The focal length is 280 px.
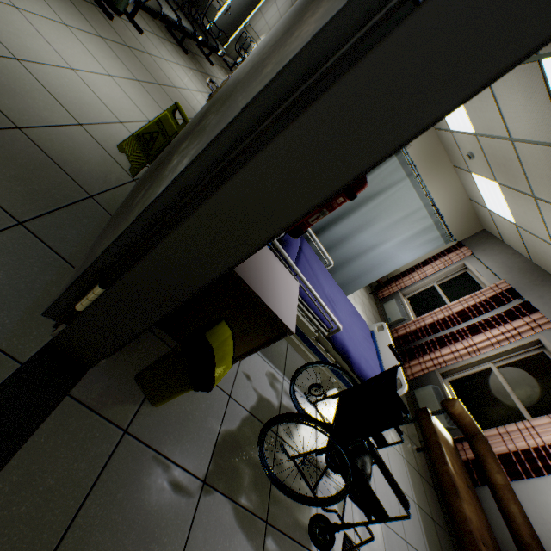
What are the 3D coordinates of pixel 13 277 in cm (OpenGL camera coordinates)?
(-115, -1, -121)

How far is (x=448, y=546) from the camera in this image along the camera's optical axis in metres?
3.37

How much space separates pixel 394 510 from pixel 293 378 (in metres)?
1.93

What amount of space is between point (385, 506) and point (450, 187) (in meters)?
6.97

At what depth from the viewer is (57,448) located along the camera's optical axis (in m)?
1.04

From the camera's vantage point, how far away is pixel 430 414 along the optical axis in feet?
12.3

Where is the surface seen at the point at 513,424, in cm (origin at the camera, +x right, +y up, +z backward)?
(330, -207, -382)

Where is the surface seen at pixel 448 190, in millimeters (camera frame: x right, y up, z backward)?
(4366, 2134, -6934)

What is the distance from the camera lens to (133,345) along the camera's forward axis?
148 cm

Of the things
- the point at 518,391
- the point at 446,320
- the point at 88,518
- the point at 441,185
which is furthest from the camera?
the point at 441,185

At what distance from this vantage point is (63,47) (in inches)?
92.4

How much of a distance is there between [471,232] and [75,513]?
899 cm

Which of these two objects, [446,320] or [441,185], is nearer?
[446,320]

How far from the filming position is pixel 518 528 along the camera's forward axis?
300 centimetres

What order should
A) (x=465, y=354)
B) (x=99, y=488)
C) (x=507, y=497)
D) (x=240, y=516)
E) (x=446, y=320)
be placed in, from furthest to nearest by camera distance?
1. (x=446, y=320)
2. (x=465, y=354)
3. (x=507, y=497)
4. (x=240, y=516)
5. (x=99, y=488)

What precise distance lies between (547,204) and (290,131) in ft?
16.8

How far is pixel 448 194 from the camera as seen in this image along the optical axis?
6.98 metres

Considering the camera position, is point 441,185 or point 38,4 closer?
point 38,4

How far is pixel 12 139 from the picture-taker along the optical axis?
5.05 feet

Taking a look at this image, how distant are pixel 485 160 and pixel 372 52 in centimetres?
581

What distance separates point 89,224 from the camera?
1.66 meters

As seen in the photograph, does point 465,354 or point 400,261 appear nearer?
point 400,261

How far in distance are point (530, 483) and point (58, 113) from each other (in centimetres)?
621
